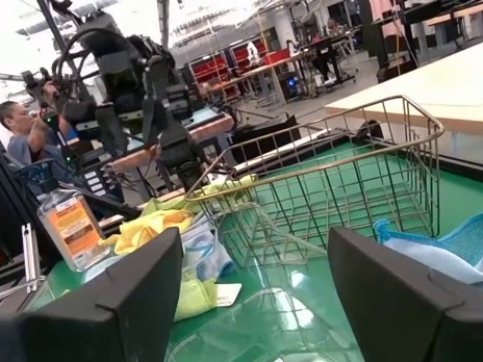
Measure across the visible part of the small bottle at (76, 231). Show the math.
Physical span ≈ 19.1 cm
Edge pixels: (43, 177), (95, 262)
Apparent span = √((95 - 43)² + (262 - 177)²) = 100 px
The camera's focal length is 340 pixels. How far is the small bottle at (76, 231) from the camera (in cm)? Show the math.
Depth = focal length · physical span / apparent span = 340 · 19.1 / 100 = 64.9 cm
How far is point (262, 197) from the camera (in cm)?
66.8
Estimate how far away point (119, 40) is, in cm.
48.7
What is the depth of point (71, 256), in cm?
64.6
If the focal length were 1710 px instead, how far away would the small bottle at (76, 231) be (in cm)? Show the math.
Depth = focal length · physical span / apparent span = 1710 · 19.1 / 100 = 326.6 cm
